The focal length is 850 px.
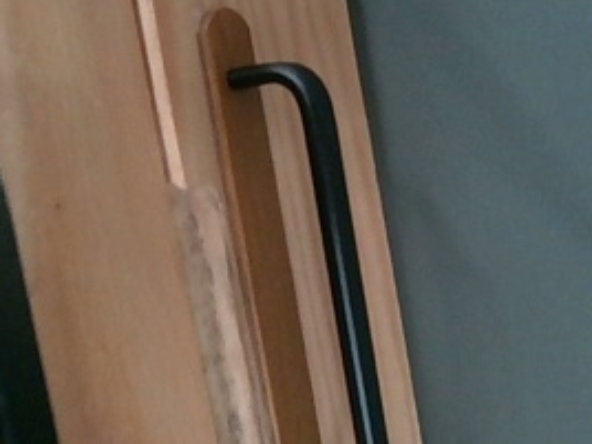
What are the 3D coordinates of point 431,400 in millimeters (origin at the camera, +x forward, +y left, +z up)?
(421, -65, -86)

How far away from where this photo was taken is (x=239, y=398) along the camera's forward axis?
271 mm

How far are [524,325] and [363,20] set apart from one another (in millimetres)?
157

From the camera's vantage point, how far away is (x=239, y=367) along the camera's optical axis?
0.897ft

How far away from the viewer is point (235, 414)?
26.8 centimetres

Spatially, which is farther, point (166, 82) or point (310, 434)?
point (310, 434)

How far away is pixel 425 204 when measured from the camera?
401 millimetres

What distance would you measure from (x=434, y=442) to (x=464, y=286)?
0.272ft

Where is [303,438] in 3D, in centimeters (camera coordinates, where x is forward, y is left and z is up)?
(30.1, -0.2, -7.6)

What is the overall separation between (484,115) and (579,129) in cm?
4.0

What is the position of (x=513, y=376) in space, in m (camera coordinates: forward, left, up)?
(0.399, -0.098, -0.070)

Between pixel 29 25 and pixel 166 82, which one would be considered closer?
pixel 29 25

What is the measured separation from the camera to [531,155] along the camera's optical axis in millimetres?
375

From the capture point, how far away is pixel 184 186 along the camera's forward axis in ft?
0.842

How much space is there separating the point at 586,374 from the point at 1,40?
0.962 ft

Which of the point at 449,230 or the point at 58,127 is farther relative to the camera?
the point at 449,230

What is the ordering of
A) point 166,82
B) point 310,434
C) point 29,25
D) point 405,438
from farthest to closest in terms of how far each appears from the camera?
point 405,438, point 310,434, point 166,82, point 29,25

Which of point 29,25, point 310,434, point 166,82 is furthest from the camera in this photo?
point 310,434

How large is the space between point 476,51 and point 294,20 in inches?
3.45

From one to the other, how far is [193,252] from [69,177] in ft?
0.186

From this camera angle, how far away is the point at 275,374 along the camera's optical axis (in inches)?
11.36

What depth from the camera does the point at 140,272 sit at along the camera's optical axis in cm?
23.5

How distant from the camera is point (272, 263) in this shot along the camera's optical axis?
294 mm
